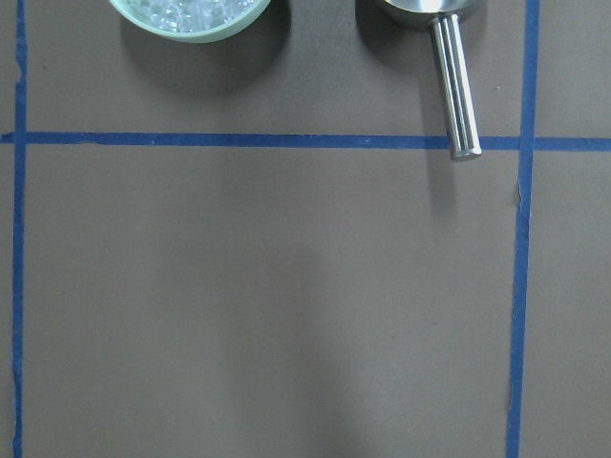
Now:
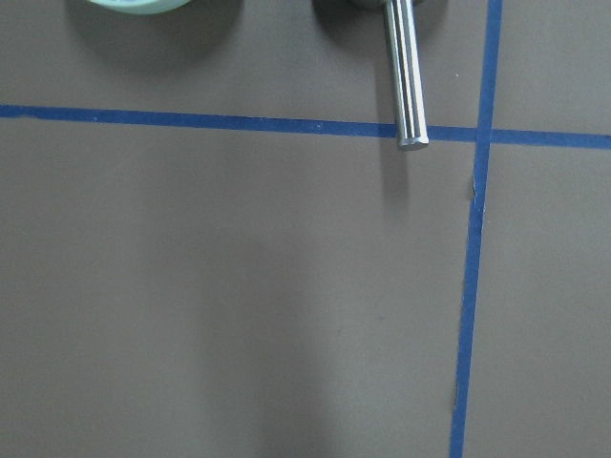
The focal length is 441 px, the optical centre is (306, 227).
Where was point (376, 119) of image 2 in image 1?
[422, 132]
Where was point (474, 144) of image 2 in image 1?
[517, 152]
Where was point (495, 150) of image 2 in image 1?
[539, 157]
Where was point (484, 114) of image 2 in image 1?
[526, 123]
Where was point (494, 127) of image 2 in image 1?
[536, 135]
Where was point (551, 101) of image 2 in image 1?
[590, 109]
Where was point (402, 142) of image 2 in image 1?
[456, 154]
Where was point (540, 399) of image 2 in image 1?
[593, 397]
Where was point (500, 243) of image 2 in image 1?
[547, 247]
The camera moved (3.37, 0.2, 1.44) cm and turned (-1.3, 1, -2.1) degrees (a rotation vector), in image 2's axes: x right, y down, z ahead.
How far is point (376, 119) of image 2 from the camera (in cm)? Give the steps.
Match in image 1: (422, 132)
Lens distortion: small
Corrected for the turn = (422, 132) rotated by (1.3, -1, 2.1) degrees = (418, 126)
Parallax in x = 418 - 376 = 42 px
Pixels from centre = 418 - 306 = 112 px
Depth = (focal length * move right - pixels from centre * move ahead) / parallax = (441 * 3.37 - 112 * 1.44) / 42 = (1486.17 - 161.28) / 42 = 1324.89 / 42 = 31.5 cm
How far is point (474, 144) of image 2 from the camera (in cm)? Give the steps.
Match in image 1: (517, 152)
Lens distortion: small
Corrected for the turn = (517, 152) rotated by (1.3, -1, 2.1) degrees = (511, 150)
Parallax in x = 511 - 474 = 37 px
Pixels from centre = 511 - 306 = 205 px
Depth = (focal length * move right - pixels from centre * move ahead) / parallax = (441 * 3.37 - 205 * 1.44) / 37 = (1486.17 - 295.2) / 37 = 1190.97 / 37 = 32.2 cm
